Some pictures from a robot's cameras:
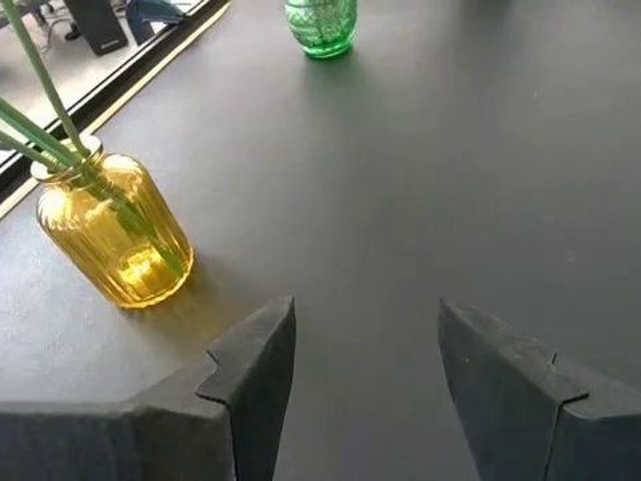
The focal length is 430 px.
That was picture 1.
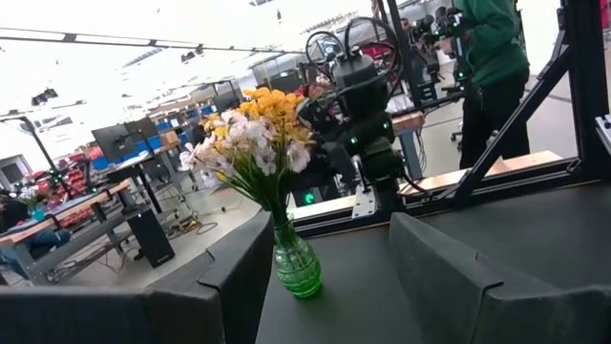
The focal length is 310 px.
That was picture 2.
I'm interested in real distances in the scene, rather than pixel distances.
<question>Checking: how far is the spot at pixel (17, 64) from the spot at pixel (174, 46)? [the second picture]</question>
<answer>2095 mm</answer>
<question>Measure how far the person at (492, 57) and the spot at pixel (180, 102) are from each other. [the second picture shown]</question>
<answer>5179 mm</answer>
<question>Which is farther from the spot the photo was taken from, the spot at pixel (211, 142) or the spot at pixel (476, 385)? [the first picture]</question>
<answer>The spot at pixel (211, 142)</answer>
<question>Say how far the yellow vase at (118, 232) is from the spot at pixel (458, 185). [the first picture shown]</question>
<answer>221 mm</answer>
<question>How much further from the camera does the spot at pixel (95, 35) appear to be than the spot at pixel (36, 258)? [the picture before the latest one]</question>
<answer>3102 mm</answer>
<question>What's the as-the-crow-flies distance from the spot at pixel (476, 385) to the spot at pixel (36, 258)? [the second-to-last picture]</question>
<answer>353 mm</answer>
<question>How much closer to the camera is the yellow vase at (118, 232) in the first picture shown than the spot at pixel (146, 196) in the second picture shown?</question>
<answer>4742 mm</answer>
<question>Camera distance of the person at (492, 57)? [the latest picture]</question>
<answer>1469 mm</answer>
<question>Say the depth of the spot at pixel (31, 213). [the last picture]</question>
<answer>3303 mm</answer>
